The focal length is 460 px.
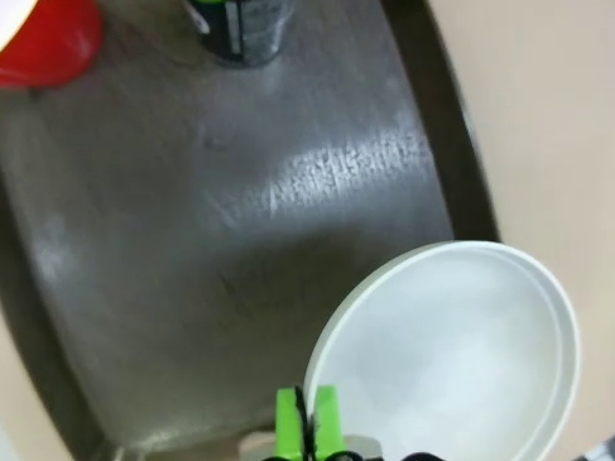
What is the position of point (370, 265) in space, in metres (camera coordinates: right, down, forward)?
(0.037, 0.020, 0.263)

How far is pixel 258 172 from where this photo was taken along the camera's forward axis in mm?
250

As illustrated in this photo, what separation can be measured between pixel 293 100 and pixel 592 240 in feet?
0.74

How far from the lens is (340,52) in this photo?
0.25 meters

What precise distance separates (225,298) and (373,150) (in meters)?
0.12

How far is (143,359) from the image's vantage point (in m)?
0.26

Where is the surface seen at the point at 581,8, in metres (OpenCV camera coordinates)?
(0.199, -0.160, 0.262)

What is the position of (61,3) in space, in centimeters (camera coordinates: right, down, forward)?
(-10.2, -9.6, 15.6)

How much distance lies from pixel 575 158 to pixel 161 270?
27.5 centimetres

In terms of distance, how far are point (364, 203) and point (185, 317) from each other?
0.400 feet

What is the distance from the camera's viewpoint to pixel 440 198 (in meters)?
0.26

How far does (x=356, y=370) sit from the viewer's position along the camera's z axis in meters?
0.16

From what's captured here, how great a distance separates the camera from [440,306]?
6.50 inches

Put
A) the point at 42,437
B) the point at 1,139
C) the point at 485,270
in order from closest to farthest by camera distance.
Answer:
1. the point at 485,270
2. the point at 1,139
3. the point at 42,437

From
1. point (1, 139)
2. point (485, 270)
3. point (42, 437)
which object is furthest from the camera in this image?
point (42, 437)

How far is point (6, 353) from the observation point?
0.25 meters

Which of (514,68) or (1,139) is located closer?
(1,139)

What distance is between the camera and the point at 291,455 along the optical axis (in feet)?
0.34

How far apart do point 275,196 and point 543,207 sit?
0.17 metres

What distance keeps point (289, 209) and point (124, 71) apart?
12.4cm

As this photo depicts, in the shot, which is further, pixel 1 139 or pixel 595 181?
pixel 595 181

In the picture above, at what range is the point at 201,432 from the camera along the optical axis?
10.45 inches

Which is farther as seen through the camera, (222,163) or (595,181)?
(595,181)
